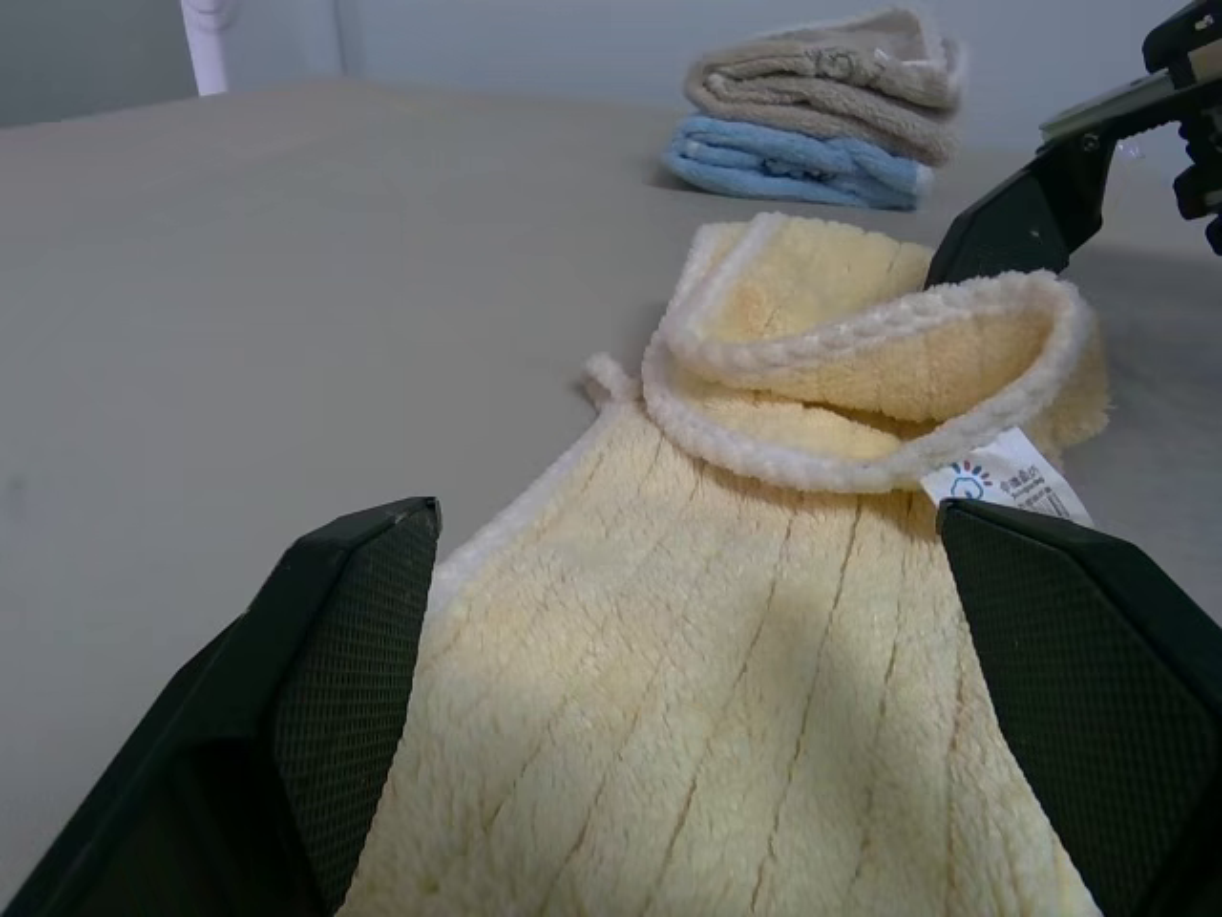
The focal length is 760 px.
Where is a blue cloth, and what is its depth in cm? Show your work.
Location: (728, 157)
Endpoints: (668, 148), (925, 187)
Size in pixels = sqrt((925 - 668)^2 + (187 - 148)^2) = 260 px
Real size: about 14.3 cm
Distance from the camera = focal length * real size / size in pixels = 760 * 14.3 / 260 = 41.8 cm
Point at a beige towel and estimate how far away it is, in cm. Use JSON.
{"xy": [697, 696], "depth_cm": 13.3}
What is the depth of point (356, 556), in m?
0.08
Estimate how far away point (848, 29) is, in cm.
42.5
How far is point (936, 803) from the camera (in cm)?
11.8
